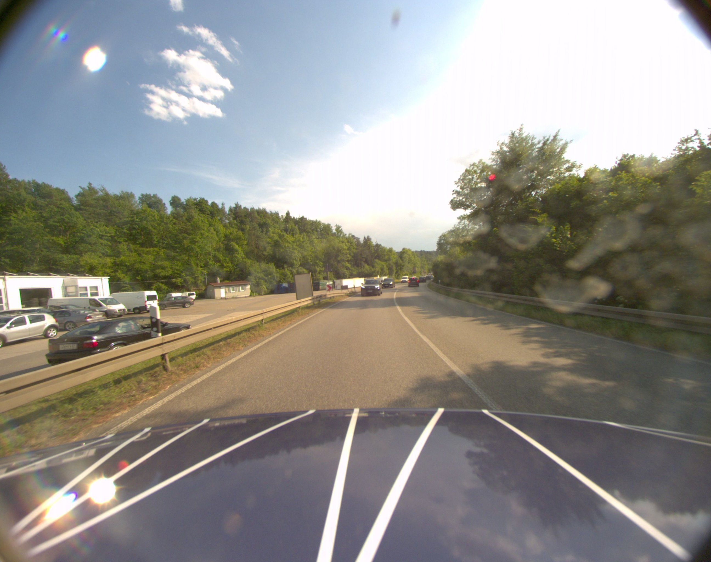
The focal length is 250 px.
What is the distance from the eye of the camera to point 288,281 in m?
71.3

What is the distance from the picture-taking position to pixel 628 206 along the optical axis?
33.8 feet

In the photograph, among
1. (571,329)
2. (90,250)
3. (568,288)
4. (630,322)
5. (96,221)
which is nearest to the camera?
(630,322)

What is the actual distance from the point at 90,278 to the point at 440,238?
7356 cm

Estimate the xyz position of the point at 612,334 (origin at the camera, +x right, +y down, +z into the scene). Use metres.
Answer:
(6.31, 1.24, 6.17)

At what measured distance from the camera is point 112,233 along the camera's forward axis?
177 feet

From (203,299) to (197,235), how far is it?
17.0m

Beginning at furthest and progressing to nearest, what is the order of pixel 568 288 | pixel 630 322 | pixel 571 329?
pixel 568 288, pixel 571 329, pixel 630 322

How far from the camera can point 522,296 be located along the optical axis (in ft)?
39.7

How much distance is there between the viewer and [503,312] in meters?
11.1

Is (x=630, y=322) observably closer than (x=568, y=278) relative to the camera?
Yes

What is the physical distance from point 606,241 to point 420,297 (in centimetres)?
1219

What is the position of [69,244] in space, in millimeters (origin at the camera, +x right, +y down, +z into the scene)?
(-55573, -7682, 48349)

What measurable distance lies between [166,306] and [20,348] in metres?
20.0

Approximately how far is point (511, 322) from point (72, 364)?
45.2 ft

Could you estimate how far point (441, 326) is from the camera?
857cm

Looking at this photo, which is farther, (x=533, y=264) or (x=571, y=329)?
(x=533, y=264)

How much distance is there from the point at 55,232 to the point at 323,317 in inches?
2702

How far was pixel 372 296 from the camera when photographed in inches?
927

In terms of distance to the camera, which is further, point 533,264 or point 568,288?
point 533,264

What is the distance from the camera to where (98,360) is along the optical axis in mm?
7354

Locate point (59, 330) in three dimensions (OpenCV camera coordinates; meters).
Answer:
(-17.93, 2.80, 15.02)

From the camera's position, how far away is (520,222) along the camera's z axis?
57.8 ft
